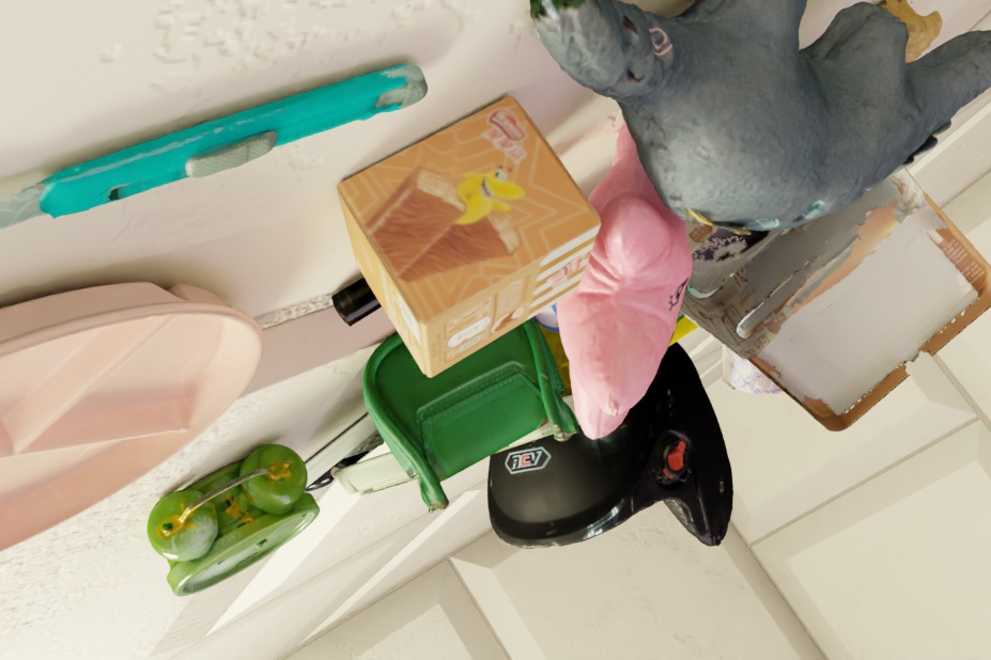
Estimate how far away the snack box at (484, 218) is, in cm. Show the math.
Edges: (367, 284), (566, 167)
Actual size ≈ 11.1 cm
Apparent size = √((566 − 367)² + (284 − 167)²) = 231 px
Focal length ≈ 980 px
Depth = focal length × actual size ÷ apparent size = 980 × 11.1 ÷ 231 = 47.1 cm
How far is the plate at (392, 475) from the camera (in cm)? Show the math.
Edges: (345, 489), (548, 423)
Actual size ≈ 17.8 cm
Apparent size = √((548 − 345)² + (489 − 423)²) = 213 px
Depth = focal length × actual size ÷ apparent size = 980 × 17.8 ÷ 213 = 81.9 cm
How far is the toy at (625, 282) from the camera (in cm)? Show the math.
Edges: (625, 128), (594, 439)
Actual size ≈ 18.2 cm
Apparent size = √((625 − 594)² + (439 − 128)²) = 313 px
Depth = focal length × actual size ÷ apparent size = 980 × 18.2 ÷ 313 = 57.0 cm
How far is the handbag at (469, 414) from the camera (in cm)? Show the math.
Edges: (383, 442), (549, 348)
Actual size ≈ 13.2 cm
Apparent size = √((549 − 383)² + (442 − 348)²) = 191 px
Depth = focal length × actual size ÷ apparent size = 980 × 13.2 ÷ 191 = 67.7 cm
